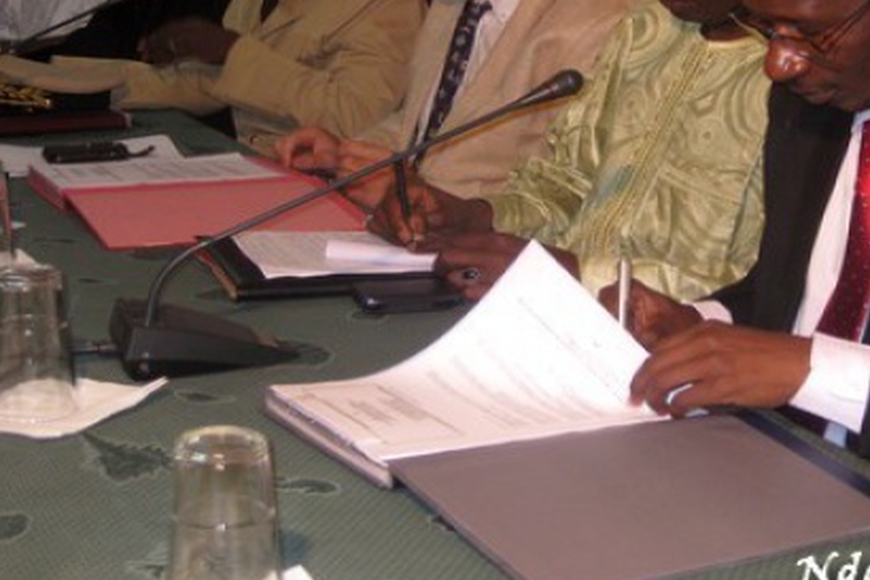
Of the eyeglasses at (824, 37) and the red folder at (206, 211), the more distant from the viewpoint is the red folder.
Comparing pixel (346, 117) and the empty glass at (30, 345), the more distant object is pixel (346, 117).
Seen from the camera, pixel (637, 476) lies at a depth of 184 centimeters.
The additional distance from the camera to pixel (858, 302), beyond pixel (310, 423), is 32 centimeters.
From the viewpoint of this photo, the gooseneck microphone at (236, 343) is 214 centimeters away.
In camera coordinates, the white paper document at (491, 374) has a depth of 206 centimeters.
